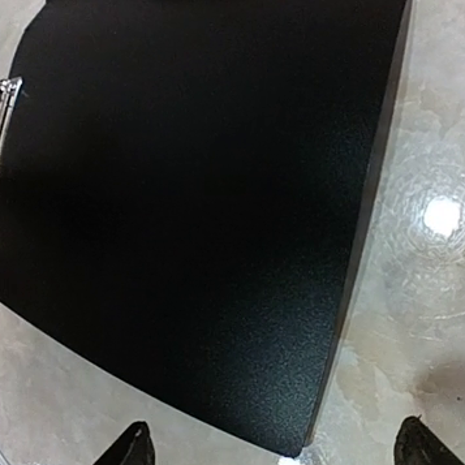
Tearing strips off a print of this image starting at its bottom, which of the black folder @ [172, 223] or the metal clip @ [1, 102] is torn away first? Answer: the black folder
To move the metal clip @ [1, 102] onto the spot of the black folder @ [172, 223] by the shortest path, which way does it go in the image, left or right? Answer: right
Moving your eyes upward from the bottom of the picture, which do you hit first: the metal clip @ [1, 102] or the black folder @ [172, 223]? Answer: the black folder
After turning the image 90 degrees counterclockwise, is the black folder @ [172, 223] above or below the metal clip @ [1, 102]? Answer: above
